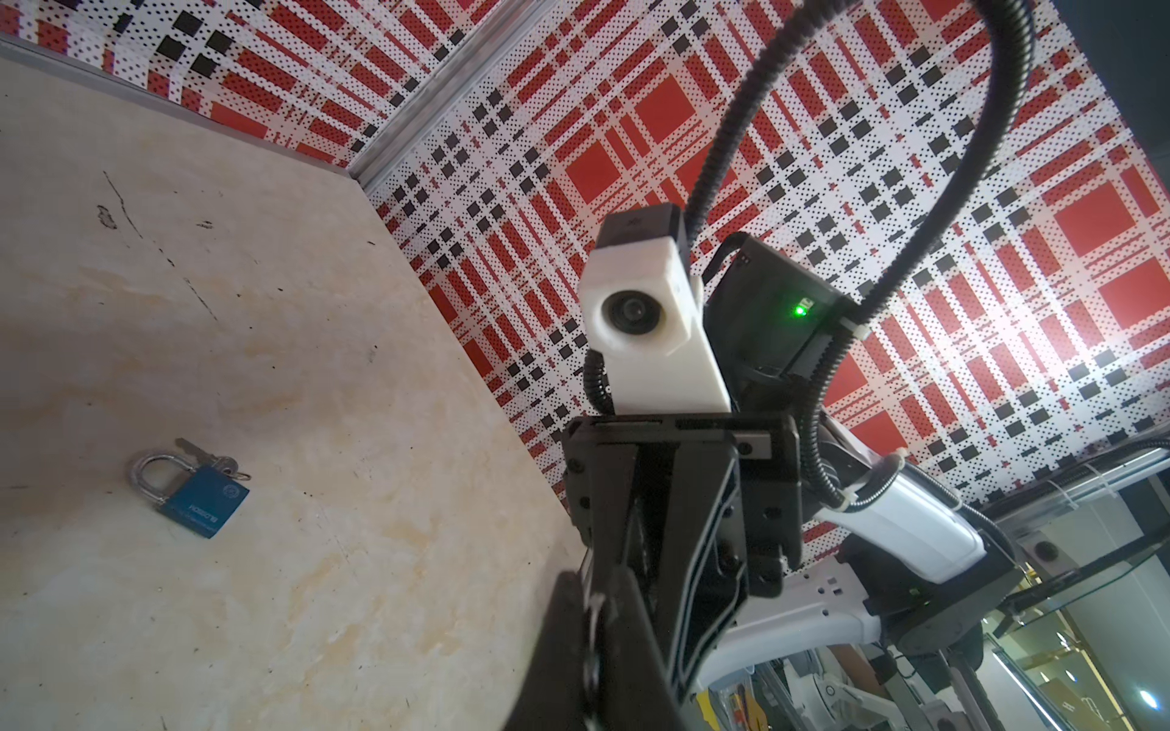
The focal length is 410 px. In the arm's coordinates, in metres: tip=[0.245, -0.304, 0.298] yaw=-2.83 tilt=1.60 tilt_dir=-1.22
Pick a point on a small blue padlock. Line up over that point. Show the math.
Small blue padlock: pixel (209, 496)
Spot straight below the gripper: below the picture
Error right in the picture ~ -0.080 m
Error up in the picture ~ 0.162 m
Picture right, in the arm's axes = (cos(yaw), sin(yaw)) = (cos(-2.83), sin(-2.83)) = (-0.952, -0.307)
Picture up, in the arm's axes = (-sin(yaw), cos(yaw)) = (0.307, -0.952)
Move = error right * picture right + error up * picture up = -0.080 * (-0.952, -0.307) + 0.162 * (0.307, -0.952) = (0.126, -0.130) m
Target = tip + move = (0.245, -0.304) + (0.126, -0.130) = (0.371, -0.434) m
Distance to move = sqrt(0.126**2 + (-0.130)**2) = 0.181 m
Lined up to begin with (within 0.02 m)? 0.181 >= 0.02, so no
